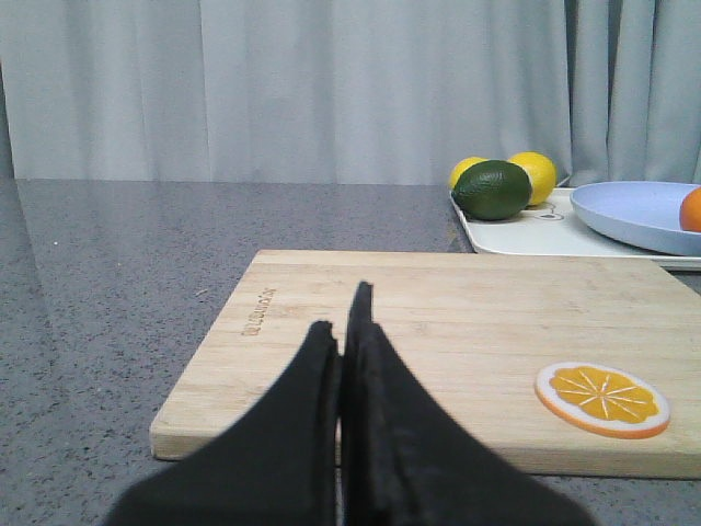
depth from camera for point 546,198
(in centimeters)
Somewhere near 70.0 centimeters.
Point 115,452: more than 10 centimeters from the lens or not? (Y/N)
Y
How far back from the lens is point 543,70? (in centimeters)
It's about 73.6 centimeters away.
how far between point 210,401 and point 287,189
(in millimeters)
About 527 millimeters apart.
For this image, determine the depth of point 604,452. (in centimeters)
Looks like 23.0 centimeters.
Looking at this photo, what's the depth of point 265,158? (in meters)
Somewhere near 0.784 meters.
